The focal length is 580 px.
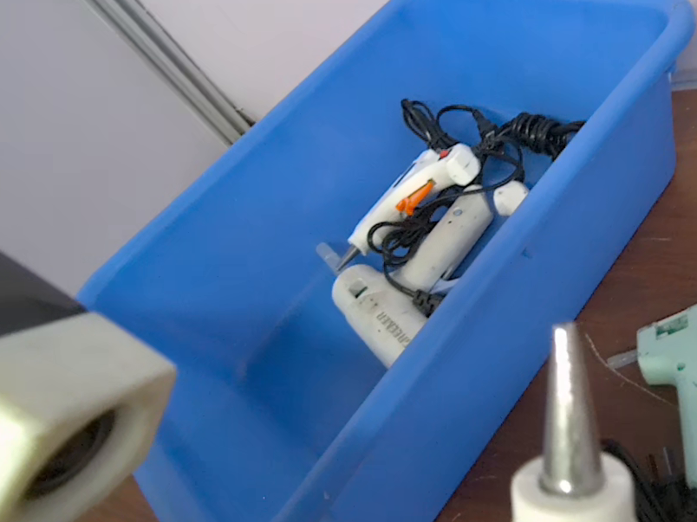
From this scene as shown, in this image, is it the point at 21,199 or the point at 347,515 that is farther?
the point at 21,199

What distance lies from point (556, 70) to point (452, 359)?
0.251m

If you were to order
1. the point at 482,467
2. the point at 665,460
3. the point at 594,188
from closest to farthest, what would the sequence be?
the point at 665,460 < the point at 594,188 < the point at 482,467

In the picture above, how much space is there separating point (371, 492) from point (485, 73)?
358 millimetres

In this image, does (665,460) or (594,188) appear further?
(594,188)

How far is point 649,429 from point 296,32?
1.790ft

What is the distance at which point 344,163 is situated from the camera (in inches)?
22.02

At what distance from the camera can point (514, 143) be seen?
48.6 centimetres

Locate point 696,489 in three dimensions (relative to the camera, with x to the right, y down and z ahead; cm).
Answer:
(17.1, 11.0, 25.8)

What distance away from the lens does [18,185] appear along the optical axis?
75.7 cm

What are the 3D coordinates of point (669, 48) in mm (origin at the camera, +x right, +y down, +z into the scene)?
(187, -120, 306)

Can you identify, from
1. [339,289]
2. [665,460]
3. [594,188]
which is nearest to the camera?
[665,460]

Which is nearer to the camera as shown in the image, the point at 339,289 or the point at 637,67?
the point at 637,67

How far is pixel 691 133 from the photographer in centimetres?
42.2

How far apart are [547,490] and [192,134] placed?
2.737ft

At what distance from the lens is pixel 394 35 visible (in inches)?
21.54

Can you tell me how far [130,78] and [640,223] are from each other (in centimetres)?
64.6

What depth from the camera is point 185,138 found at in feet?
2.843

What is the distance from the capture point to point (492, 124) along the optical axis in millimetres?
542

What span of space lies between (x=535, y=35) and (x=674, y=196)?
0.532 ft

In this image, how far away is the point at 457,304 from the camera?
291mm

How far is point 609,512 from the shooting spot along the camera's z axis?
8.3cm

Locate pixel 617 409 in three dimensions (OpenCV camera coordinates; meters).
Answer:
(0.165, 0.087, 0.333)
